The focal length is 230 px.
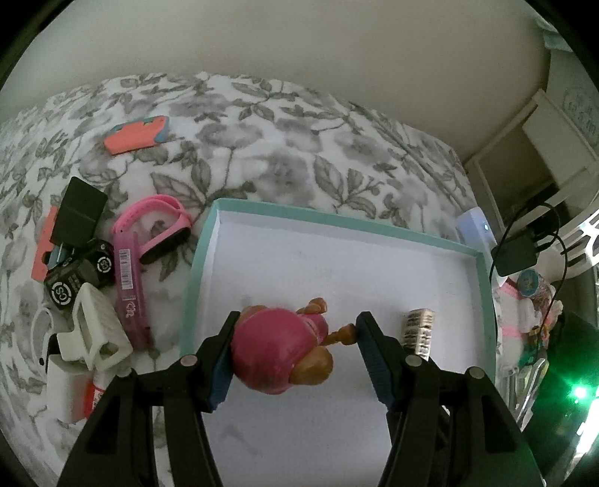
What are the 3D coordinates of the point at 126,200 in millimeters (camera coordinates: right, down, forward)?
(-151, -50, 157)

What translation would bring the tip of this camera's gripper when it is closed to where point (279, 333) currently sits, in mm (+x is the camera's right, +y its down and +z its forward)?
(-7, -5, -45)

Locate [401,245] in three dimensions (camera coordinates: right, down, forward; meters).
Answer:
(0.099, -0.012, 0.204)

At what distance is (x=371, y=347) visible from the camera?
0.298ft

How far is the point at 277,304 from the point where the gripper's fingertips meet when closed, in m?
0.035

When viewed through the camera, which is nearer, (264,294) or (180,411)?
(180,411)

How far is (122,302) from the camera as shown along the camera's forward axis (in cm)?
11.8

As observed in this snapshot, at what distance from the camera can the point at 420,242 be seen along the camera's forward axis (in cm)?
20.0

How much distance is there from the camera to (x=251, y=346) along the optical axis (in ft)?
0.273

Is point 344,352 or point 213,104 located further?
point 213,104

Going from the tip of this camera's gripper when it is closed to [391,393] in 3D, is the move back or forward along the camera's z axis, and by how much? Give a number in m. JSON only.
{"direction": "back", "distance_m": 0.066}

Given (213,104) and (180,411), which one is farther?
(213,104)

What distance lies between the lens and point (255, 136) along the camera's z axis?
217mm

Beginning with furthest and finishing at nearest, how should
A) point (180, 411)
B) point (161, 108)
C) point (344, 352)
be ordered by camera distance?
point (161, 108)
point (344, 352)
point (180, 411)

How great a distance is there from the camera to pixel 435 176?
288mm

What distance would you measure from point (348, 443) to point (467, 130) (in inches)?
22.32

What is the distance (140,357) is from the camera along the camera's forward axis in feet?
0.405

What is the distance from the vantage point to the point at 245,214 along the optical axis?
16.3 cm

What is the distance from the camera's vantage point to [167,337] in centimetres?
13.5

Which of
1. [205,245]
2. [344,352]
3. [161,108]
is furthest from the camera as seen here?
[161,108]

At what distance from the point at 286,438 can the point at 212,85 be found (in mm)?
402

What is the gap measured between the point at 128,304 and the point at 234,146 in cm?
17.2

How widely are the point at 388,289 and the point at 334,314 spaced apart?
0.188 ft

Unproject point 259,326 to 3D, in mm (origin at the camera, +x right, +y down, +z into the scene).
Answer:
(-15, 27, 87)

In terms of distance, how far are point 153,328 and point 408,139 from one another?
40.9 centimetres

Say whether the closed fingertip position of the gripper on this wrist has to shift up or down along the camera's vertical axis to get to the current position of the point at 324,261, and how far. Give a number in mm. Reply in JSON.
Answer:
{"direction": "up", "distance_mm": 32}

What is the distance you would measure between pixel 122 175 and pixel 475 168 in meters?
0.635
